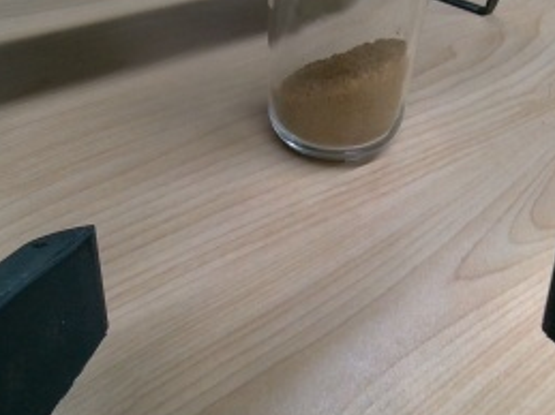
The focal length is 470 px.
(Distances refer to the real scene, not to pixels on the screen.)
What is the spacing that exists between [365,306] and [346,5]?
0.368 feet

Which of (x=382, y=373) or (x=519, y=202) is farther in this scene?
(x=519, y=202)

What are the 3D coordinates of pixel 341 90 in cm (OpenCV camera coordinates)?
(2.6, -4.8, 19.3)

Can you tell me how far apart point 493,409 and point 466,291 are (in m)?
0.04

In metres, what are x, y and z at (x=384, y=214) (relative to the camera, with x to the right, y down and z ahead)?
(0.042, 0.003, 0.184)

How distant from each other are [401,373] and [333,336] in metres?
0.02

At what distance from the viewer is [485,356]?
0.14 metres

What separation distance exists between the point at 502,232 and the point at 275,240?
0.09 metres

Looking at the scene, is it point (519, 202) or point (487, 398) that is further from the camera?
point (519, 202)

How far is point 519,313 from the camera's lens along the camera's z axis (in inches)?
5.99

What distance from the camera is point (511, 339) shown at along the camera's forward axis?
145 mm

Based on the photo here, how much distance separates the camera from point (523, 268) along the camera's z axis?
0.545 feet

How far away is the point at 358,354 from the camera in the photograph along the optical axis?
0.460ft

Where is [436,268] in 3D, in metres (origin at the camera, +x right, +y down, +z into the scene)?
(0.056, 0.022, 0.165)

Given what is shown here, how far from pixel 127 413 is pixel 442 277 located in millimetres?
110

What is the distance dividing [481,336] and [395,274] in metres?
0.03

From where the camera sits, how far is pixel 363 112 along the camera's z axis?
0.20m

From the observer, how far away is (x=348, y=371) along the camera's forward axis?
0.14m

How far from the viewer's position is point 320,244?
0.17m

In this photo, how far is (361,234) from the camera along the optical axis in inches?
6.92
